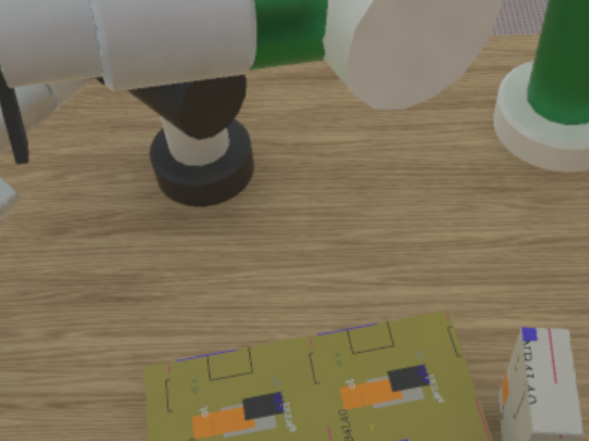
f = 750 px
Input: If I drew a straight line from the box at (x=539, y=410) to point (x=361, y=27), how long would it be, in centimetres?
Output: 22.8 cm
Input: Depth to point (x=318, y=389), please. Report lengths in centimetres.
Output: 50.1 cm
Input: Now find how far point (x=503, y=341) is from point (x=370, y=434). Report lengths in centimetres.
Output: 12.6 cm
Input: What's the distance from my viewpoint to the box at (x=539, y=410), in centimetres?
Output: 40.4 cm
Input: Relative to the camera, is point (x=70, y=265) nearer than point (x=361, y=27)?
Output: no
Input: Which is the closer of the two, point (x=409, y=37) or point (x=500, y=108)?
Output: point (x=409, y=37)
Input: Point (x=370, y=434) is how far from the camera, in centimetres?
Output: 47.9 cm
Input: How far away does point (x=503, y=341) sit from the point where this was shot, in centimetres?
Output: 53.4 cm
